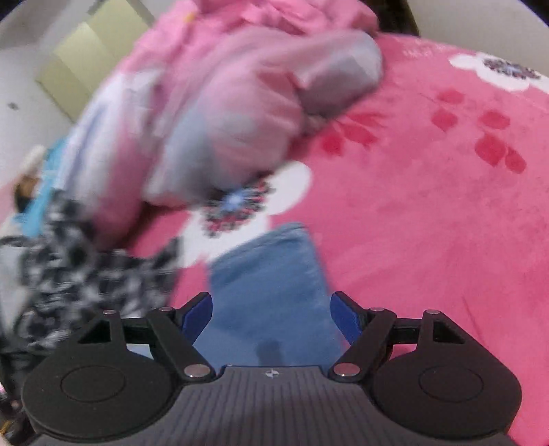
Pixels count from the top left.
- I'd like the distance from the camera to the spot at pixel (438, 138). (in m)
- 0.251 m
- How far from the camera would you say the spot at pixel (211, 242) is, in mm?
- 355 mm
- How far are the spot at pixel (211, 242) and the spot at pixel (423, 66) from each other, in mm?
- 518 mm
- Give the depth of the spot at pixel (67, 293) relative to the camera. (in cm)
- 35.5 cm
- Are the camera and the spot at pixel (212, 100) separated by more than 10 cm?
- yes
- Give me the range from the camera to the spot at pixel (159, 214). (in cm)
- 49.7 cm
